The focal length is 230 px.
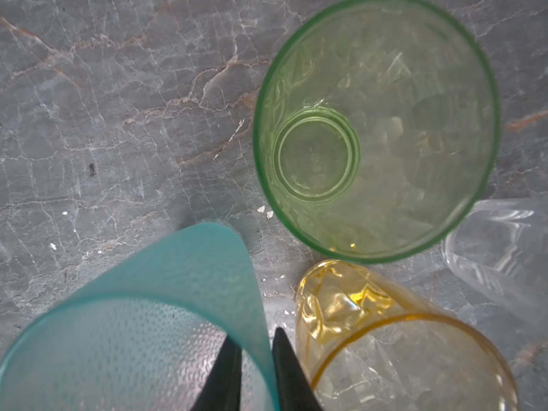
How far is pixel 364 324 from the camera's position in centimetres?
9.0

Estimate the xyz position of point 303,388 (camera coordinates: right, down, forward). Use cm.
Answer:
(0.8, 4.6, 6.3)

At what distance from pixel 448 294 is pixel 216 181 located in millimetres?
196

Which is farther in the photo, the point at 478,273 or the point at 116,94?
the point at 478,273

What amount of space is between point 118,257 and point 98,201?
0.138ft

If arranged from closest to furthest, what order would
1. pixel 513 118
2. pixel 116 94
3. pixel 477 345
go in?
pixel 477 345 → pixel 116 94 → pixel 513 118

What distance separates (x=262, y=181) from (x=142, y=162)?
126 millimetres

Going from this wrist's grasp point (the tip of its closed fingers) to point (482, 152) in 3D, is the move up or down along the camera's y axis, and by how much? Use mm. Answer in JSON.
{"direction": "up", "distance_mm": 68}

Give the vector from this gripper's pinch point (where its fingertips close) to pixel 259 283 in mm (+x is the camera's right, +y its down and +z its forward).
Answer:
(-4, 6, 84)

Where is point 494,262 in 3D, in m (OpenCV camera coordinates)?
(0.166, 0.040, 0.189)

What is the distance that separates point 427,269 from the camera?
0.610 ft

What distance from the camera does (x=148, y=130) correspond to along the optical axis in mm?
160

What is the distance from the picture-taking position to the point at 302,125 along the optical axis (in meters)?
0.164

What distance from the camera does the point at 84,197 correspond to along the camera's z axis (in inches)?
6.38

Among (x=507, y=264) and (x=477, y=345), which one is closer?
(x=477, y=345)

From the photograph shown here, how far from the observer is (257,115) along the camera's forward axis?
0.254ft

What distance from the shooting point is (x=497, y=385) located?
9.8 cm

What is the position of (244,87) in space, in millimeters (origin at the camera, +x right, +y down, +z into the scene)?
(-22, -78, 161)

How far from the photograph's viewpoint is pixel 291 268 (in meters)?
0.178

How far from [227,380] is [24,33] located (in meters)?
0.241

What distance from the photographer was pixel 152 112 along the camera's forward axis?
0.159 meters

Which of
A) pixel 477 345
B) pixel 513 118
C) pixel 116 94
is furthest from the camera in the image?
pixel 513 118

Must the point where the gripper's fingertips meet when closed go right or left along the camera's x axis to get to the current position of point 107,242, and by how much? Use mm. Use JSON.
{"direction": "left", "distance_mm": 119}

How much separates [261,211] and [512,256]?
193mm

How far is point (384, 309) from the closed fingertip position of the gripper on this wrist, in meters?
0.053

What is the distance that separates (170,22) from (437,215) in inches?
7.51
